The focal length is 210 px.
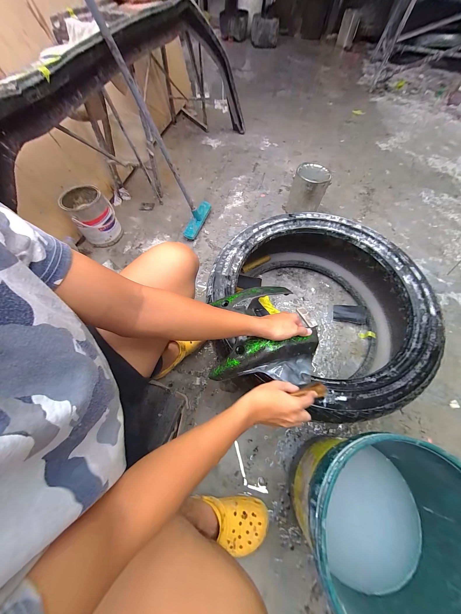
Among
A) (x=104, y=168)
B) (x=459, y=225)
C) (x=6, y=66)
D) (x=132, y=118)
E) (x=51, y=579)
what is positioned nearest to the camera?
(x=51, y=579)

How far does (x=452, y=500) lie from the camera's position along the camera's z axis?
0.41 meters

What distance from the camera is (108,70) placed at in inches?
24.87

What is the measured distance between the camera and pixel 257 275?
2.975 feet

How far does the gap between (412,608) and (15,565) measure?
66.7 centimetres

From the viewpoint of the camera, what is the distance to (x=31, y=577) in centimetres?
14.4

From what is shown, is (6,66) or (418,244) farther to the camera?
(418,244)

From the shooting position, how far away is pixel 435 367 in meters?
0.52

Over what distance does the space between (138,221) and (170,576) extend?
47.79 inches

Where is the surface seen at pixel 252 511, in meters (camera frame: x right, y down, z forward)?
(0.056, 0.524, 0.546)

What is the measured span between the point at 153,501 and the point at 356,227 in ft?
2.86

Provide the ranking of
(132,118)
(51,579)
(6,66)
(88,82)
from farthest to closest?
(132,118), (6,66), (88,82), (51,579)

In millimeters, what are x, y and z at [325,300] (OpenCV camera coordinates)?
(397, -29, 892)

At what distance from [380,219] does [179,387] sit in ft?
4.26

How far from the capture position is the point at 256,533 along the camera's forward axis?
0.53 meters

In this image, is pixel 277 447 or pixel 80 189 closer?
pixel 277 447

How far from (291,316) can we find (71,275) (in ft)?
1.22

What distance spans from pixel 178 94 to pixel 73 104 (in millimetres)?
1270

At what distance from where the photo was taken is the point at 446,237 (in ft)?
3.56

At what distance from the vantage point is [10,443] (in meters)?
0.15

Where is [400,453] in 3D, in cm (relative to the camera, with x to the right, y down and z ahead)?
(38.5, 33.3, 48.3)

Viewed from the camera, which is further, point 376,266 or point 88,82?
point 376,266

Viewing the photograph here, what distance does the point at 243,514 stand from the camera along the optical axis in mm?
541
